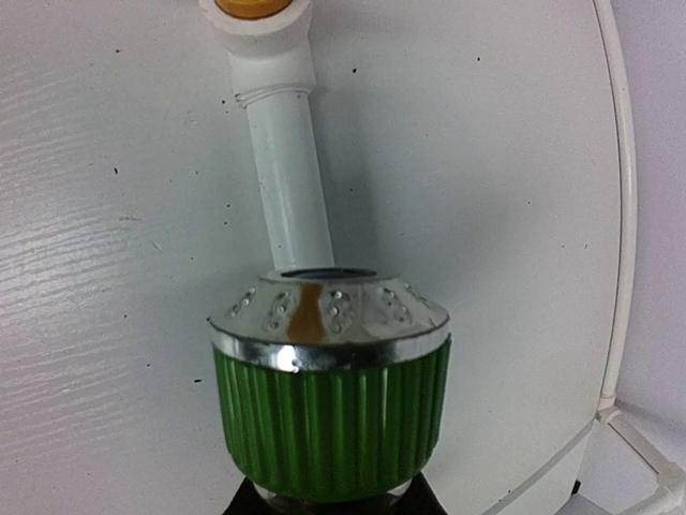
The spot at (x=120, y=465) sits 14.8 centimeters from the camera.
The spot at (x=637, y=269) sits 36.3 centimeters from the camera.
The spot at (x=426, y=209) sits 20.4 centimeters from the camera.
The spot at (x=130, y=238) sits 13.9 centimeters from the camera.
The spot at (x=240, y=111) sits 15.1 centimeters from the camera.
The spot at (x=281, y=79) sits 14.2 centimeters from the camera.
